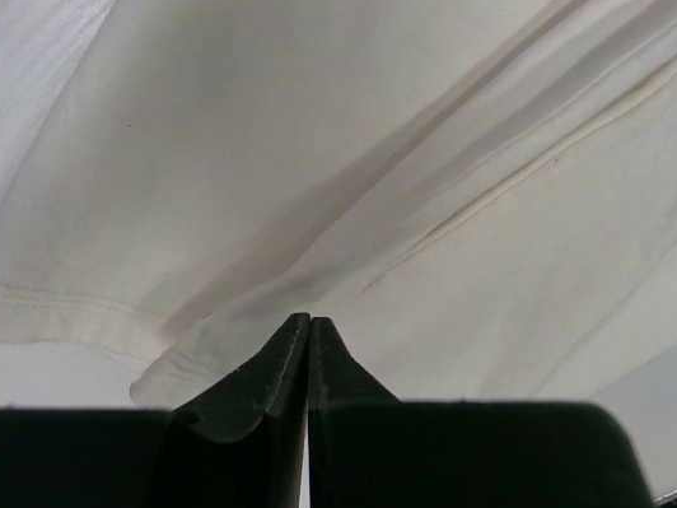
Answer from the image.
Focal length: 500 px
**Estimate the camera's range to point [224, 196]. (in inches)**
About 6.1 in.

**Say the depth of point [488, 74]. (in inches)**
About 5.7 in.

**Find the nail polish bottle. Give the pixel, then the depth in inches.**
This image doesn't seem to have a nail polish bottle in it.

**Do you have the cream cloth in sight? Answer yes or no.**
Yes.

